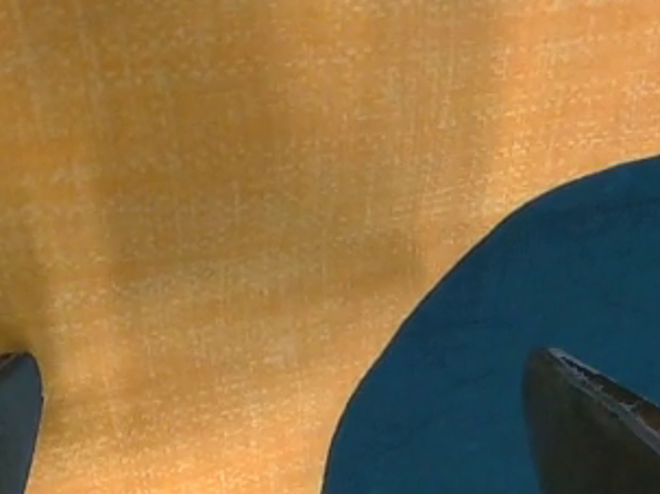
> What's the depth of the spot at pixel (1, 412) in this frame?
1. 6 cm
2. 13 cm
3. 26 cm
2
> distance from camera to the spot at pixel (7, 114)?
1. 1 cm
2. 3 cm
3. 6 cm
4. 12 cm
4
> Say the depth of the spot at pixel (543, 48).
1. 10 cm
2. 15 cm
2
